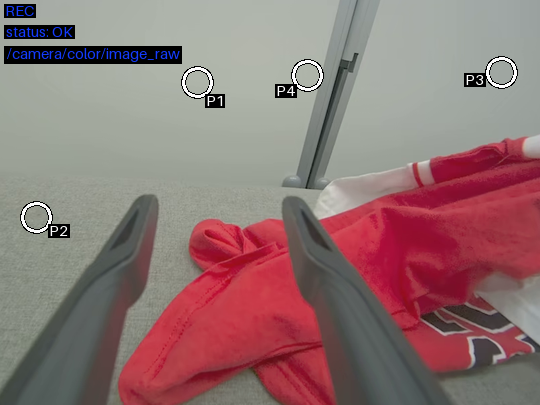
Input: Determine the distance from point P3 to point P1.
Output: 59.0 centimeters
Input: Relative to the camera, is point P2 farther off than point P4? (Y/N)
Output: N
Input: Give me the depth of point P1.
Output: 58.6 centimeters
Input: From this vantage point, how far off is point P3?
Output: 66.7 centimeters
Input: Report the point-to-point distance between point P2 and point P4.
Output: 51.1 centimeters
